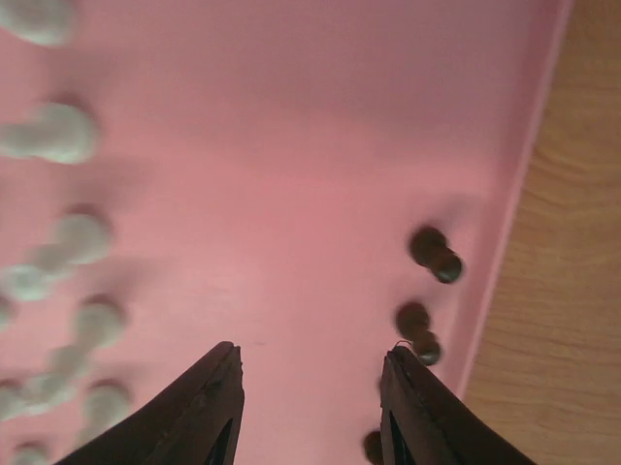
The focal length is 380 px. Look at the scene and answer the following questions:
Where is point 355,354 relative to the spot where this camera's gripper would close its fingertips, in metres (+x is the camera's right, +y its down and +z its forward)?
(0.020, 0.023, 0.080)

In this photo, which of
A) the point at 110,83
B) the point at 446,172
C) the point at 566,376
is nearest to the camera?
the point at 110,83

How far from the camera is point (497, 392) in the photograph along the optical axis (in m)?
0.197

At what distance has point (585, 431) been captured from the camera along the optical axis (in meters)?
0.213

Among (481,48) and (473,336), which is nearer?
(481,48)

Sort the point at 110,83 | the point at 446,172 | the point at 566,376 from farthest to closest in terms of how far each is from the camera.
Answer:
the point at 566,376, the point at 446,172, the point at 110,83

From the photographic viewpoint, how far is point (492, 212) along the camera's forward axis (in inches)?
5.97

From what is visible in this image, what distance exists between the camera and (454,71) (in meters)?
0.135

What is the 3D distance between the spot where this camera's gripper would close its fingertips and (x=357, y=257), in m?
0.069

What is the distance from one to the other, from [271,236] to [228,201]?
0.071 ft

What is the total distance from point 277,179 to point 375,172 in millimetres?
37

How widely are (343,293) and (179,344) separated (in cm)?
7.5

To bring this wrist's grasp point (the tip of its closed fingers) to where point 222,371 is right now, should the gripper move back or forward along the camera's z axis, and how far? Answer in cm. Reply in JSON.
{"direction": "back", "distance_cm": 1.8}

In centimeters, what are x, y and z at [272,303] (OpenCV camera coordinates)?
(-1.7, 3.1, 16.2)

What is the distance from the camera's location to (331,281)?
161mm

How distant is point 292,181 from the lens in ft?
0.473

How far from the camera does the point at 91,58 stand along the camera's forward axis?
0.123m

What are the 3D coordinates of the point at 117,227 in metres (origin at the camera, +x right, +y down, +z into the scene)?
(-0.073, -0.002, 0.144)

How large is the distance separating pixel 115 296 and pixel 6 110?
0.250ft

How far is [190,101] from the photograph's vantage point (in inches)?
5.13

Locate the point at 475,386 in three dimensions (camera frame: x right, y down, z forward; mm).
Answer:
(84, 79, 193)

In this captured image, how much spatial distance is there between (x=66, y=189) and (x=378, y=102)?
0.117 metres

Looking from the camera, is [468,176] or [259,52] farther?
[468,176]

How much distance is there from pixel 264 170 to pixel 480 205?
0.289 ft

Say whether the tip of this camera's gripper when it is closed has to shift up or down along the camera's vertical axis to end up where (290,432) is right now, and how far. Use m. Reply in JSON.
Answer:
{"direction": "down", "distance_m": 0.067}

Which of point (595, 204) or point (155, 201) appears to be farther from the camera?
point (595, 204)

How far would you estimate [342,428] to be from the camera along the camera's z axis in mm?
192
